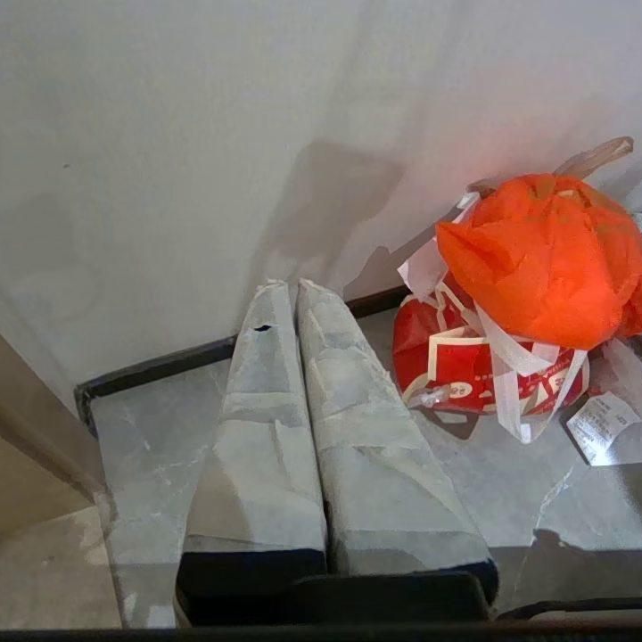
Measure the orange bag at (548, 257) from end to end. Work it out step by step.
True span ≈ 19.7 cm
Edge pixels: (502, 183), (601, 341)
Apparent span = √((601 − 502)² + (341 − 183)²) = 186 px
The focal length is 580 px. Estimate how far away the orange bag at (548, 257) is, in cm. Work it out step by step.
Depth = focal length × true span ÷ apparent span = 580 × 19.7 ÷ 186 = 61.4 cm
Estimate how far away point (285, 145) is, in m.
0.532
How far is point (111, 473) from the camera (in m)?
0.795
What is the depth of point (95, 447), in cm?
78.2
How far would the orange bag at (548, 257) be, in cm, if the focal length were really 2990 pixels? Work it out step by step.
Depth = focal length × true span ÷ apparent span = 2990 × 19.7 ÷ 186 = 316.7 cm
